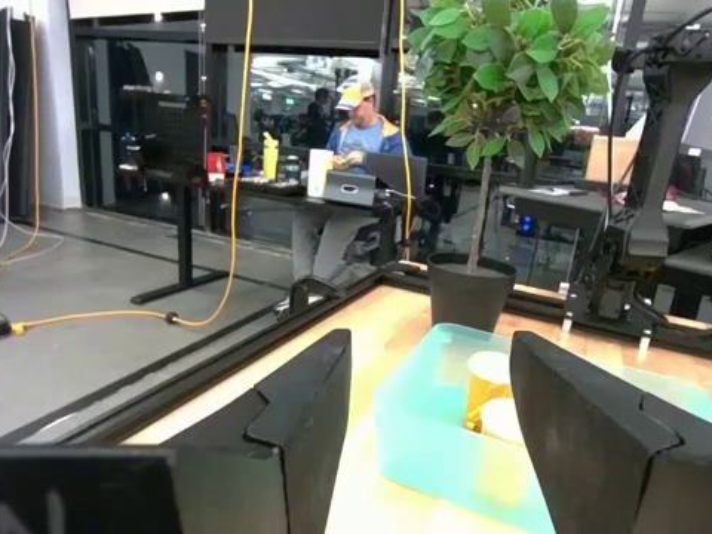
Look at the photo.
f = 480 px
Query: What's the as-the-crow-flies distance from pixel (516, 190) to pixel (76, 289) in meters?
Result: 2.8 meters
Query: Based on this photo, what's the distance between pixel (30, 24) and pixel (493, 349) in meters?
Result: 5.3 meters
Query: camera to pixel (493, 349) longer than camera to pixel (516, 190)? (Y/N)
Result: N
Query: Estimate the true distance between pixel (233, 60) and pixel (6, 408). (Unit: meters)
Result: 2.8 meters
Query: How far back from the lens is pixel (6, 408) in meters?
Result: 1.9 meters
